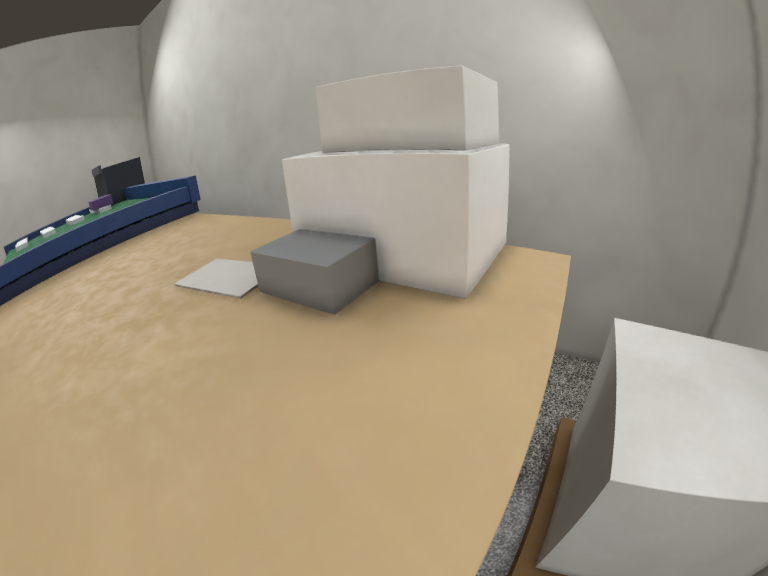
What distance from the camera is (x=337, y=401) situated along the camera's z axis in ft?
1.14

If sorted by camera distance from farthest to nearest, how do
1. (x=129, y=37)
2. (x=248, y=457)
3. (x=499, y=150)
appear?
1. (x=129, y=37)
2. (x=499, y=150)
3. (x=248, y=457)

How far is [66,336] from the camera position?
1.577 ft

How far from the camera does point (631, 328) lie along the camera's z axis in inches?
27.41

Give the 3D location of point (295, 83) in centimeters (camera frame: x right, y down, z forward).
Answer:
(-47.7, -110.3, 157.2)

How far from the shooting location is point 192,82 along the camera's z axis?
2.00 metres

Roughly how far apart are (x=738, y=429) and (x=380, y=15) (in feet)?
6.03

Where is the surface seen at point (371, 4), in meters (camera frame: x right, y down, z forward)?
(-0.057, -1.285, 1.173)

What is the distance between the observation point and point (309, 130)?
1665mm

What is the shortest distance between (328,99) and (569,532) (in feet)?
3.05

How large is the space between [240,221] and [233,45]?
151.2 centimetres

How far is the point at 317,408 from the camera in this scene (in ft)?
1.11

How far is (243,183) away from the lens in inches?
83.97

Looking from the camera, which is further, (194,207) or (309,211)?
(194,207)

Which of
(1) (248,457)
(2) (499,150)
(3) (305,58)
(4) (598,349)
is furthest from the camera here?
(3) (305,58)

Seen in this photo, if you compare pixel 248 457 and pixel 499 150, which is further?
pixel 499 150

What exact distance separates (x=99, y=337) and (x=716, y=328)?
78.02 inches

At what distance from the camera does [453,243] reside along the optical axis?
0.49m

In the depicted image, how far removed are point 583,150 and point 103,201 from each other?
2.51m

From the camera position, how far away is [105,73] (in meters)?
2.02

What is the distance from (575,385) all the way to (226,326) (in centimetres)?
135.9

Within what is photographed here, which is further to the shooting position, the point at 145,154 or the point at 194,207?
the point at 145,154

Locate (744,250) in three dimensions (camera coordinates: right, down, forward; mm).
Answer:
(1361, -142, 764)
